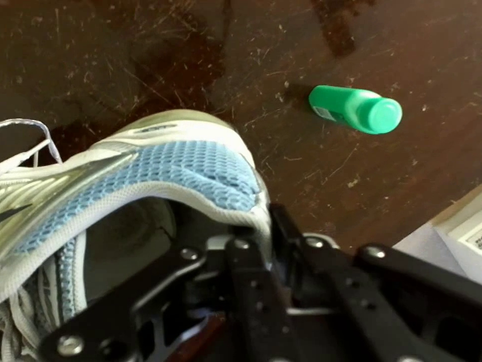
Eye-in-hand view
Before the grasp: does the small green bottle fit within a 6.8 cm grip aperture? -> yes
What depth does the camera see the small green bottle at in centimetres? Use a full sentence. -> Looking through the camera, the small green bottle is about 26.2 cm away.
